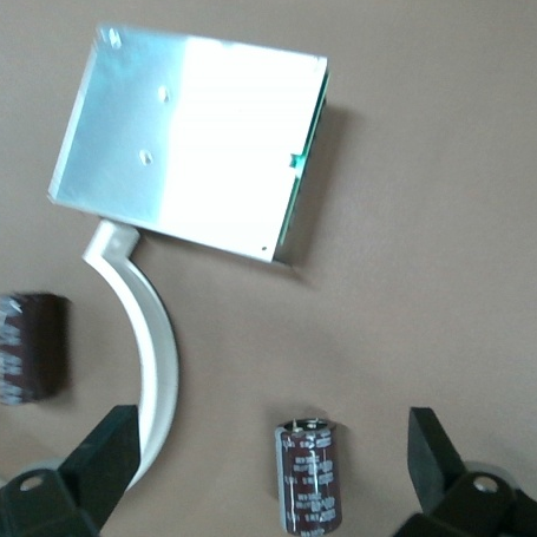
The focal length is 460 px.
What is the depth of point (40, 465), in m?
0.268
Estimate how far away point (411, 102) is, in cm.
24.2
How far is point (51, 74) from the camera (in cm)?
29.5
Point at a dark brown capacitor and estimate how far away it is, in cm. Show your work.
Position in the image: (307, 480)
Opposite edges: (277, 480), (338, 475)
Apparent span = √((338 - 277)² + (480 - 475)²) = 61 px
True span ≈ 2.9 cm
Distance from the camera = focal length · true span / apparent span = 460 · 2.9 / 61 = 21.9 cm
